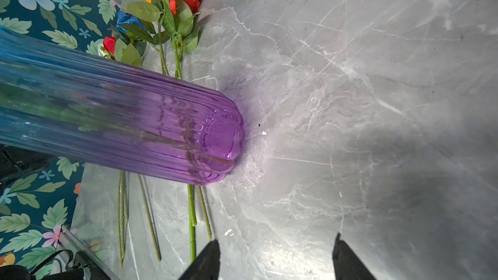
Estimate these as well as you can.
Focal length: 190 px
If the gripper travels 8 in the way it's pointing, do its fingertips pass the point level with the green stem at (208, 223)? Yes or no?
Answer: Yes
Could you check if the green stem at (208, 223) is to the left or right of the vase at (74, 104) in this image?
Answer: Right
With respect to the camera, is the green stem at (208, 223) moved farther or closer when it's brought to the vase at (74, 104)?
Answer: Closer
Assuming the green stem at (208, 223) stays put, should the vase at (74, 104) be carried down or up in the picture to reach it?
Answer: Down
